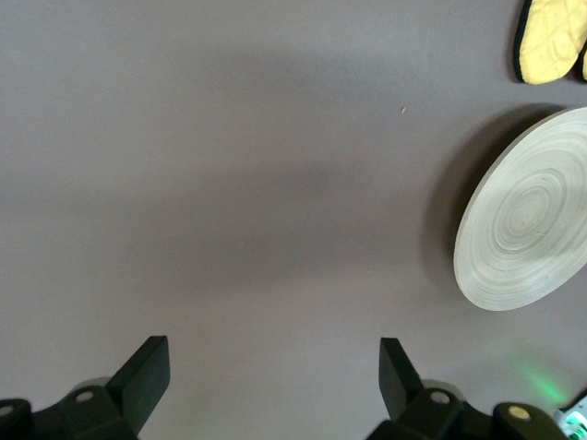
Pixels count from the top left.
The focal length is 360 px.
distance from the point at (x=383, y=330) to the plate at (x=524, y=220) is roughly 26 cm
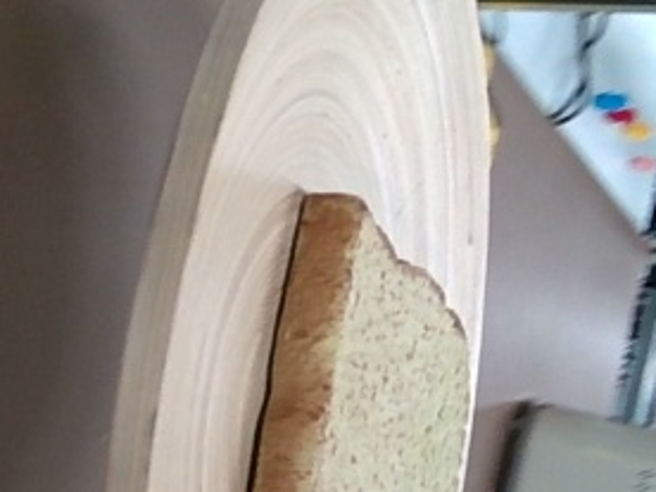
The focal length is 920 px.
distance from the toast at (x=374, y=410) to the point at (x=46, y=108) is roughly 16 cm
